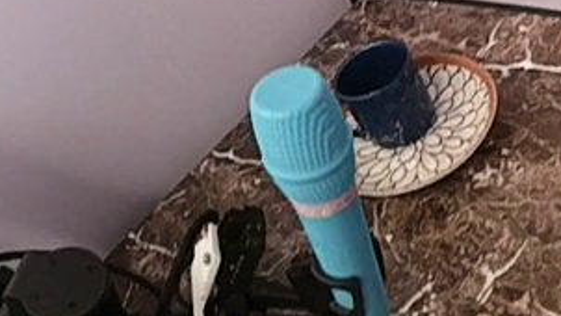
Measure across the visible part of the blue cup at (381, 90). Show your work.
True span ≈ 11.4 cm
Edge pixels: (361, 51), (408, 144)
Span in pixels = √((408 − 361)² + (144 − 51)²) = 104 px
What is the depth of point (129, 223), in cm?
91.5
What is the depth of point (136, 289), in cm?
76.5
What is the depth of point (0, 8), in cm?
75.7
